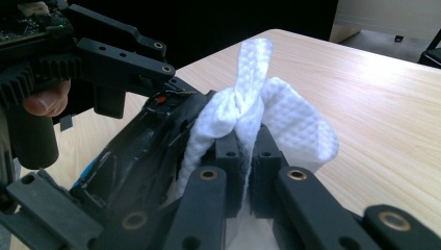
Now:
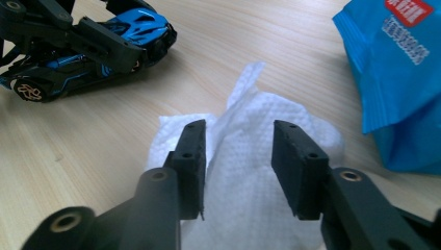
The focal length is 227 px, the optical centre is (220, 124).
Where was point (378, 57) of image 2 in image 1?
out of view
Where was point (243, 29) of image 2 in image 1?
[379, 186]
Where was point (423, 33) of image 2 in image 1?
out of view
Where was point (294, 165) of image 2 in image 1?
on the gripper
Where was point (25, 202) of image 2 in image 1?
out of view
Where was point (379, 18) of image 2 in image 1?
out of view
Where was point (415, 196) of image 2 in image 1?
out of view
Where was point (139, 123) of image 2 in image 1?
out of view
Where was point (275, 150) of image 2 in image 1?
on the gripper
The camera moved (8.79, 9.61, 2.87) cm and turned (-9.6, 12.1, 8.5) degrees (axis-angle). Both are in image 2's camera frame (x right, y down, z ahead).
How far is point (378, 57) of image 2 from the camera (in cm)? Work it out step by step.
In image 1: out of view, so can't triangulate
Depth by eye ≈ 12.4 cm
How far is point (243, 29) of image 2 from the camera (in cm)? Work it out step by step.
In image 1: (379, 186)
Lens distortion: small
With the camera's turn undone = (379, 186) rotated by (9.6, -12.1, -8.5) degrees = (317, 124)
Disparity in y = 124 - 29 = 95 px
Pixels from centre = 124 - 124 = 0 px
Depth = (focal length · move down - pixels from centre · move ahead) / disparity = (227 · 9.61 - 0 · 2.87) / 95 = (2181.47 - 0) / 95 = 2181.47 / 95 = 23.0 cm
